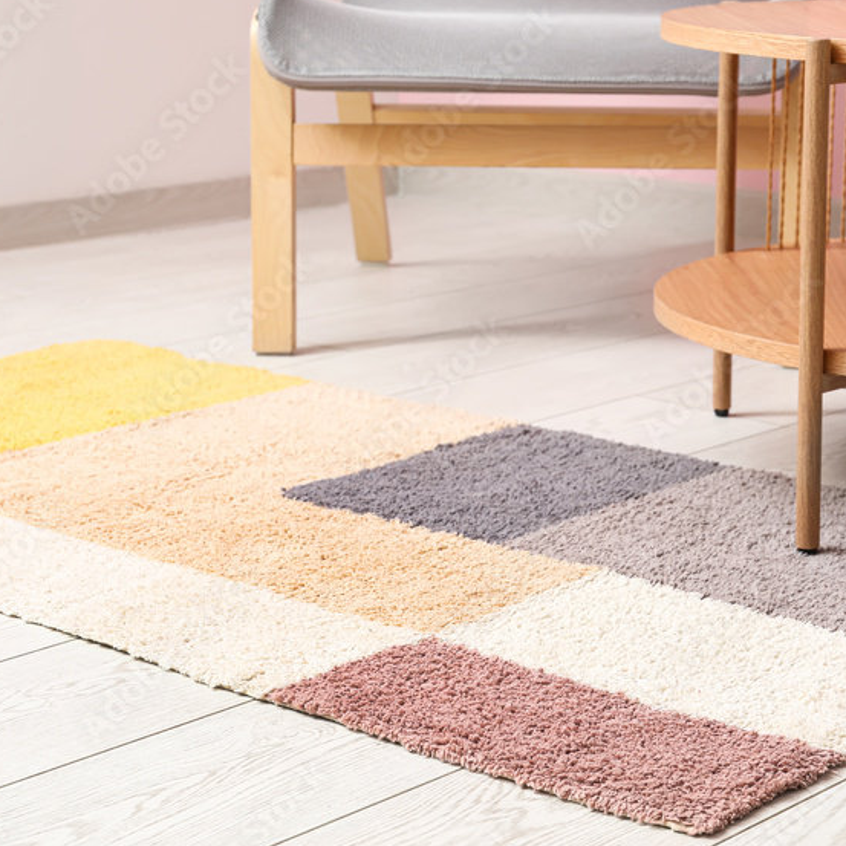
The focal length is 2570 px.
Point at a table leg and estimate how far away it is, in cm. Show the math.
Location: (813, 292)
Edges: (808, 549), (822, 40)
Size in pixels = sqrt((822 - 808)^2 + (549 - 40)^2) = 509 px
True size: about 43.6 cm
Depth = focal length * true size / size in pixels = 2570 * 43.6 / 509 = 220.1 cm
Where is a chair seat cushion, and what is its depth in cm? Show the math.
Location: (482, 49)
Edges: (257, 40), (767, 68)
Size in pixels = sqrt((767 - 257)^2 + (68 - 40)^2) = 511 px
True size: about 55.8 cm
Depth = focal length * true size / size in pixels = 2570 * 55.8 / 511 = 280.6 cm
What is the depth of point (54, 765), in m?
1.857
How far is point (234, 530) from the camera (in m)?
2.271
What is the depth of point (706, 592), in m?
2.128
